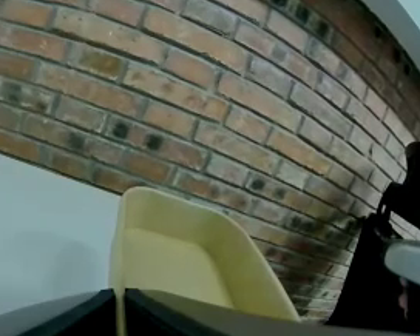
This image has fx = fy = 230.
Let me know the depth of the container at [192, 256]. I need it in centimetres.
20
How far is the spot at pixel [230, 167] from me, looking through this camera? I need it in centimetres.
59
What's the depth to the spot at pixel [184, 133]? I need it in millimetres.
519
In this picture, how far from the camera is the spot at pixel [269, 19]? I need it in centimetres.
50
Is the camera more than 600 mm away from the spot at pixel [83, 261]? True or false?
false
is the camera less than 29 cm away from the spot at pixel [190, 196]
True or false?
false
